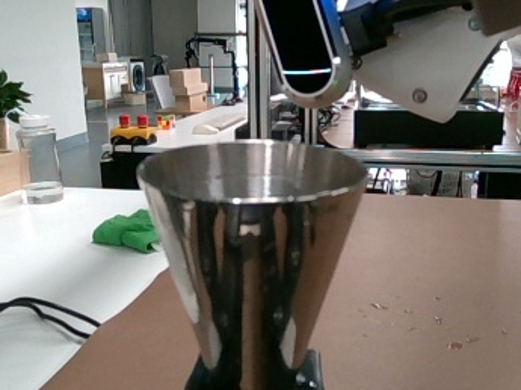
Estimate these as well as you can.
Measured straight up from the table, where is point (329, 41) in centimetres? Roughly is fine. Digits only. 34
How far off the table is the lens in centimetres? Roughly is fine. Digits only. 34
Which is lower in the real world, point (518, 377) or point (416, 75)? point (518, 377)
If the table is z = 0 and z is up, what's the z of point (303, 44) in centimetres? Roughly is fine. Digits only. 34
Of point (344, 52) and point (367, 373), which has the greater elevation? point (344, 52)
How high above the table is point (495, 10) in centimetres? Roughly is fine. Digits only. 35
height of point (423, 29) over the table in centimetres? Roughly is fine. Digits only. 35
